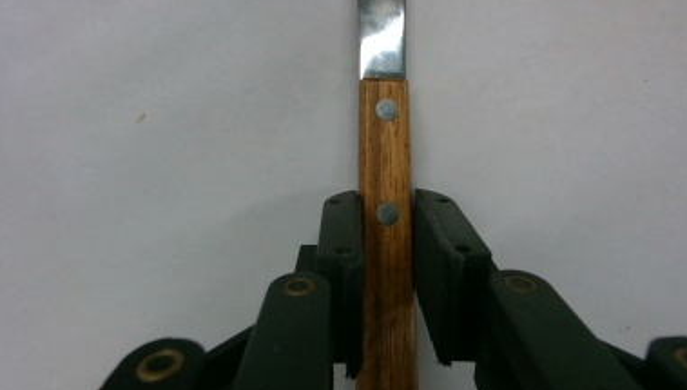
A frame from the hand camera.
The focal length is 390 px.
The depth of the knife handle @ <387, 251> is 8.8cm.
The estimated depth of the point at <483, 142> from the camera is 11.4cm.
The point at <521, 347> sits 5.4cm from the camera.
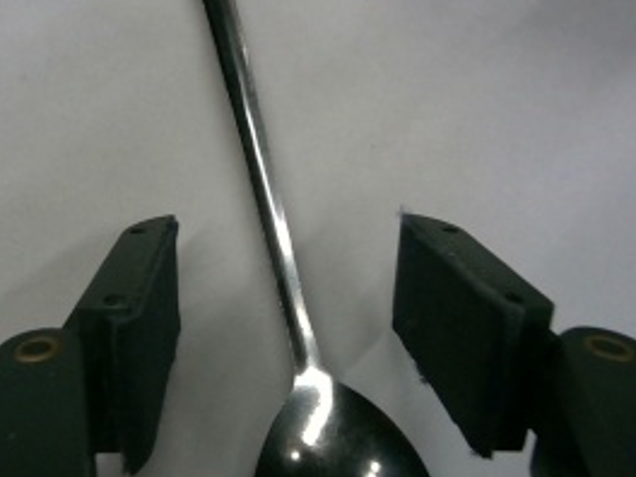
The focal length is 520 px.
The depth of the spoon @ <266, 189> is 12.2cm.
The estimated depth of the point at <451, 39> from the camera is 15.1cm.
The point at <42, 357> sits 5.8cm from the camera.
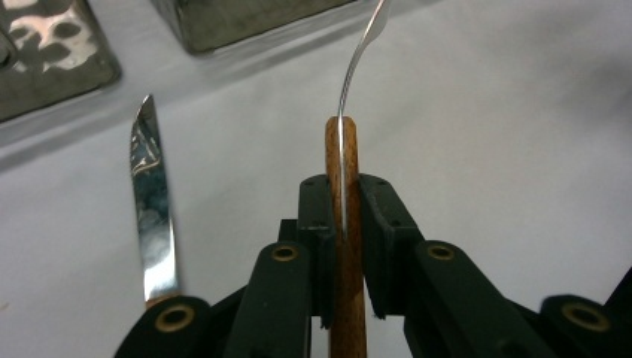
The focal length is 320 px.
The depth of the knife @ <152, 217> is 14.8cm.
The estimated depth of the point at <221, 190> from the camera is 16.2cm.
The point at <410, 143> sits 19.5cm from the camera.
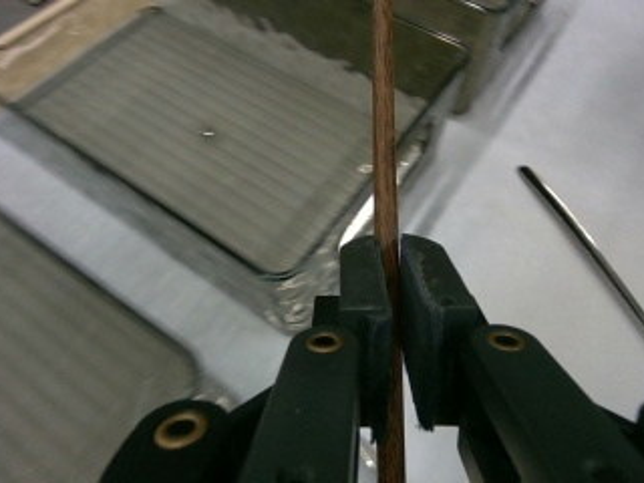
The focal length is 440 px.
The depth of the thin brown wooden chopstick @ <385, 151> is 9.7cm.
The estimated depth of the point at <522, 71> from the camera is 31.1cm.
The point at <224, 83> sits 30.9cm from the camera.
